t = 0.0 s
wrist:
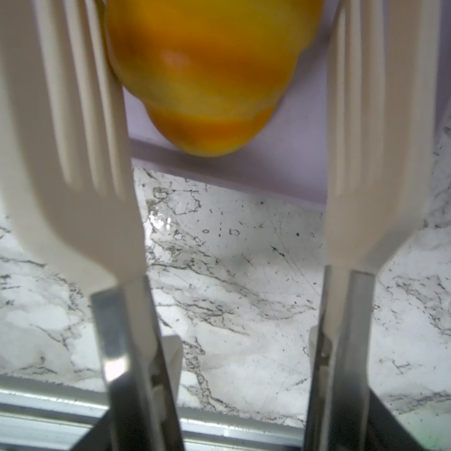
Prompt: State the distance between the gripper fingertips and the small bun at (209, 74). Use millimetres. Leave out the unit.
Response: 91

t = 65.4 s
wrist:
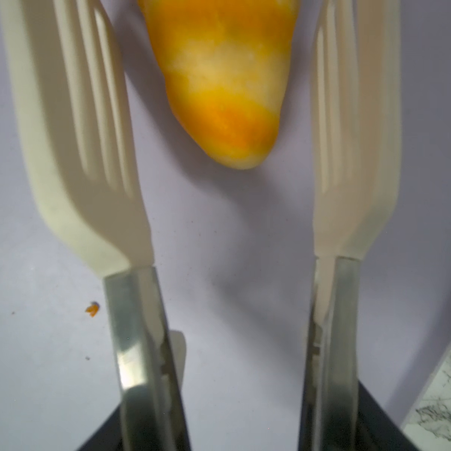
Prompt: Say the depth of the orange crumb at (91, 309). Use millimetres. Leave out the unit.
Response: 111

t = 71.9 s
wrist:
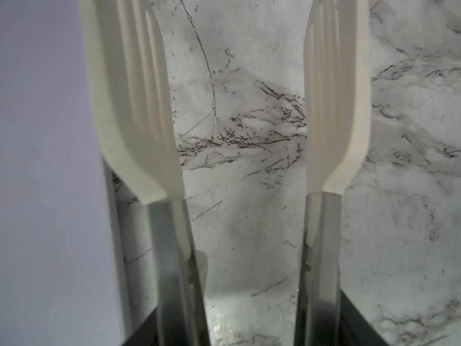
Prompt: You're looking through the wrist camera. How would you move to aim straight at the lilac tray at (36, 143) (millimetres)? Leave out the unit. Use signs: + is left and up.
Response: (128, 43)

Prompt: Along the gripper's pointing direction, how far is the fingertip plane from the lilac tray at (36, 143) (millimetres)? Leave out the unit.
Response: 49

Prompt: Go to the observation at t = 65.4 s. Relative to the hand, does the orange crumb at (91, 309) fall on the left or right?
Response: left

